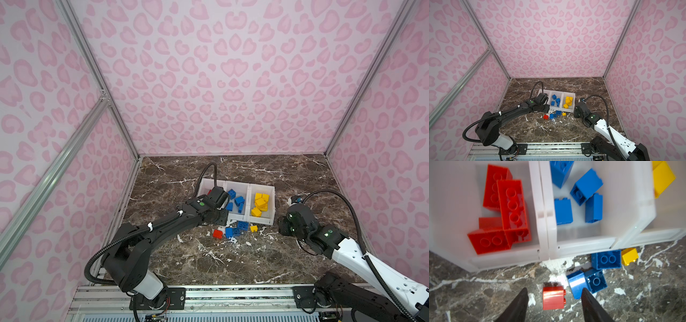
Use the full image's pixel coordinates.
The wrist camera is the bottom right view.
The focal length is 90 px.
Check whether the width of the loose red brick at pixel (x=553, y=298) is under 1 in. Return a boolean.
false

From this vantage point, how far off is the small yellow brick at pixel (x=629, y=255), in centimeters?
Estimated at 17.6 cm.

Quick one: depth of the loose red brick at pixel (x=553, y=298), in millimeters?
Maybe 163 mm.

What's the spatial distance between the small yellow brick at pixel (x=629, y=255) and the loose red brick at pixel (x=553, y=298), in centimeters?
16.3 cm

